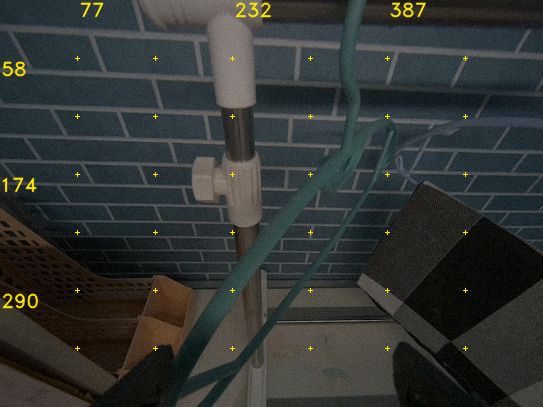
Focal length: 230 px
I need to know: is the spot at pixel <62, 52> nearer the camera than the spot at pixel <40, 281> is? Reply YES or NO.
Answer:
YES.
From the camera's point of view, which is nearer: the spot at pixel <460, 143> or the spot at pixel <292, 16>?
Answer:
The spot at pixel <292, 16> is the nearer one.
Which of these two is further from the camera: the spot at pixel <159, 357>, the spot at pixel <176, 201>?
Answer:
That's the spot at pixel <176, 201>.
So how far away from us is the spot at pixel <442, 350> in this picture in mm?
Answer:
Its depth is about 305 mm.
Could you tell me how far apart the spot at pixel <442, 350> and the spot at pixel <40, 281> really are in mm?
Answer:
Roughly 713 mm in a straight line.
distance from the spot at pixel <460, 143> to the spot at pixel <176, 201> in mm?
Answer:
Estimated: 503 mm.
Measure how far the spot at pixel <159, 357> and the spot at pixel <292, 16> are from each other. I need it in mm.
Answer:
roughly 139 mm
